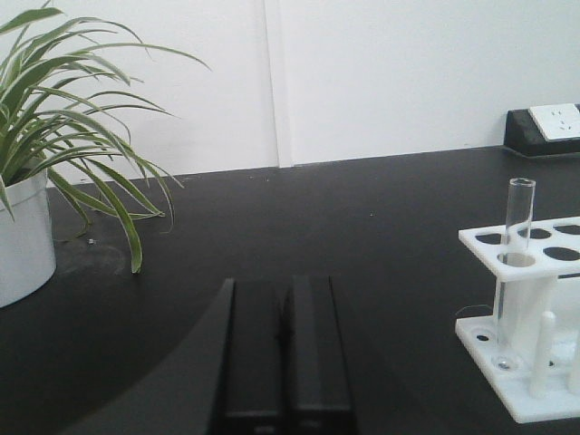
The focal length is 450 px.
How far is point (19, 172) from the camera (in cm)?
47.9
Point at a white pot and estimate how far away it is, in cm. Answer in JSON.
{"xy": [23, 249], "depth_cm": 47.4}
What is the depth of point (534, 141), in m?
0.802
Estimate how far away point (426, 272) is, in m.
0.475
